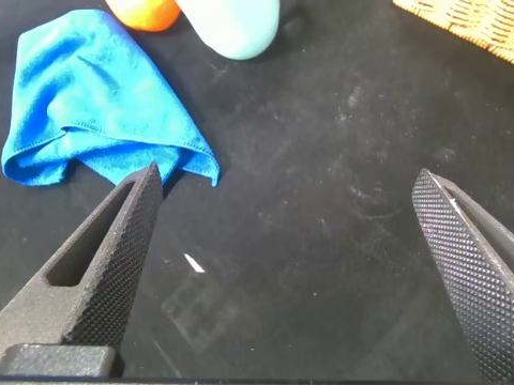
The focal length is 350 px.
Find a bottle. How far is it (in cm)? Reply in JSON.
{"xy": [233, 22], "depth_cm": 25.6}
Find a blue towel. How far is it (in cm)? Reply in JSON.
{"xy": [100, 116], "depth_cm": 29.3}
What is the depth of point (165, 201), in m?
0.295
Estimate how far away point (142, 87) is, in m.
0.301
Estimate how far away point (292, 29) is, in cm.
30.2
